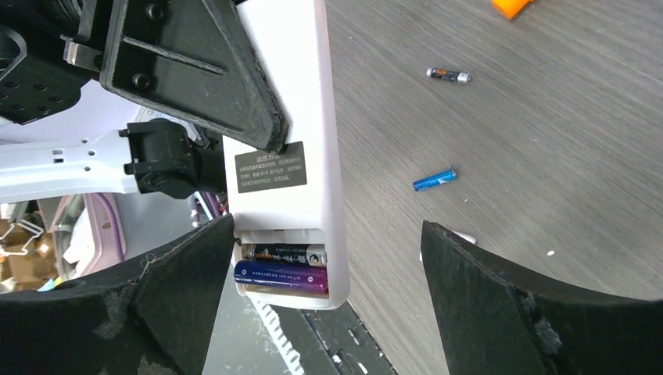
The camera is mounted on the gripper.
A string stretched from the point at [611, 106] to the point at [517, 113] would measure 6 cm.
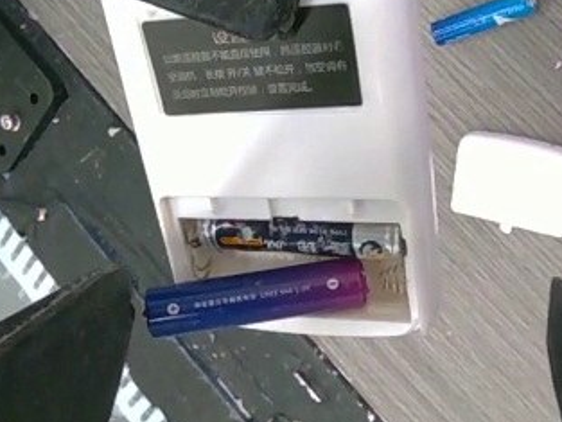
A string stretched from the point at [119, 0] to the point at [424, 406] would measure 27 cm.
